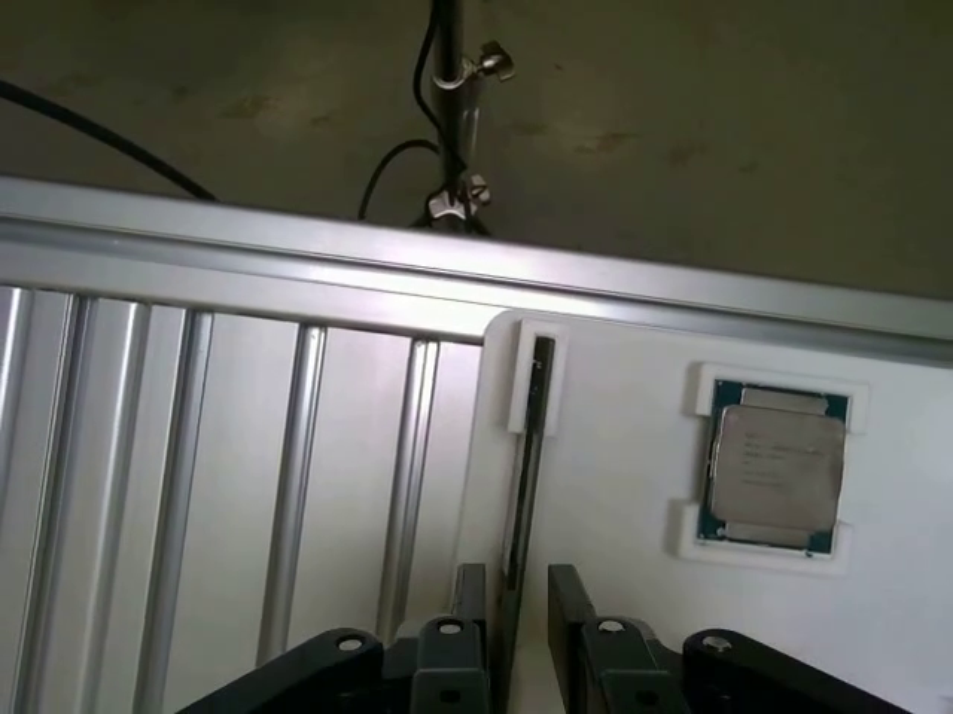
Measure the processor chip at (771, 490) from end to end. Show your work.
Physical size: about 5.1 cm
Edges: (764, 545), (784, 390)
Size in the image = sqrt((784 - 764)^2 + (545 - 390)^2) = 156 px
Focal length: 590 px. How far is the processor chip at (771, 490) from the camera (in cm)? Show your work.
Depth = focal length * physical size / size in the image = 590 * 5.1 / 156 = 19.3 cm
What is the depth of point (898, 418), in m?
0.202
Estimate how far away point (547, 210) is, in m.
1.072
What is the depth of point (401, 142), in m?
1.072
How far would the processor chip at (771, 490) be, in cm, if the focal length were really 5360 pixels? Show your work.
Depth = focal length * physical size / size in the image = 5360 * 5.1 / 156 = 175.2 cm
